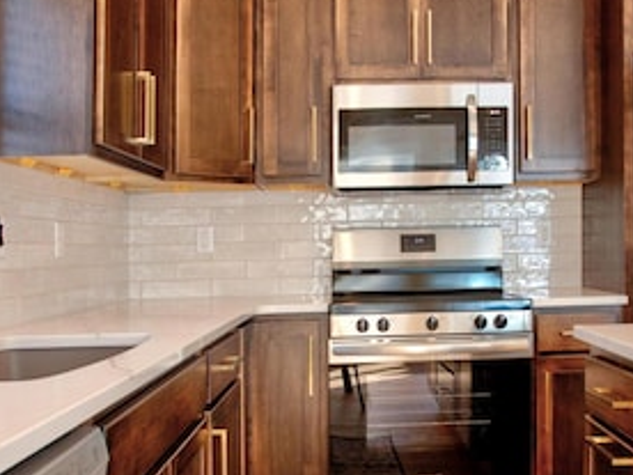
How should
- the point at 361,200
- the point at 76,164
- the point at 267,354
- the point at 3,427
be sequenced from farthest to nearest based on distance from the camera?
the point at 361,200, the point at 267,354, the point at 76,164, the point at 3,427

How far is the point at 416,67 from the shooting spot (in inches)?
138

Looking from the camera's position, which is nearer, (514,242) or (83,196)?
(83,196)

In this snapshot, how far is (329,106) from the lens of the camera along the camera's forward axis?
11.6 ft

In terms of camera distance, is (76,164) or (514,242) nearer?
(76,164)

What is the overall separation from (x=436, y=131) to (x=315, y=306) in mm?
871

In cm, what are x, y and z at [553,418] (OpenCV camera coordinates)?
(91, 69, 313)

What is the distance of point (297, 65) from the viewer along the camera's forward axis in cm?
355

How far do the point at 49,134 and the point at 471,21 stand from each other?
187cm

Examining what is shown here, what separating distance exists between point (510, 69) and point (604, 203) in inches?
26.7

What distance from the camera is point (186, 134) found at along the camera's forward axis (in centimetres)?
330

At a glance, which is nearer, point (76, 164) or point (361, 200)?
point (76, 164)

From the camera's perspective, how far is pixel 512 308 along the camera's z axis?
3.13m

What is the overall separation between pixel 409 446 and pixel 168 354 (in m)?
1.66

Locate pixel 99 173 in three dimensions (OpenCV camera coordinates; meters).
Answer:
(-0.72, -0.21, 3.00)

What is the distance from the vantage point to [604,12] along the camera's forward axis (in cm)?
352

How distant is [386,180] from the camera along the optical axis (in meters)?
3.45

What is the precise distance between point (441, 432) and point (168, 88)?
1610mm

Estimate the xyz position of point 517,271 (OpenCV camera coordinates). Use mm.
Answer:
(907, 155, 3768)

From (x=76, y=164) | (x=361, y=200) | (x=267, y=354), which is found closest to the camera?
(x=76, y=164)

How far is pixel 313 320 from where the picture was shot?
3224 millimetres

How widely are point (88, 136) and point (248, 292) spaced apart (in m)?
1.58

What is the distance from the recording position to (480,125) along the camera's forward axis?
3446mm
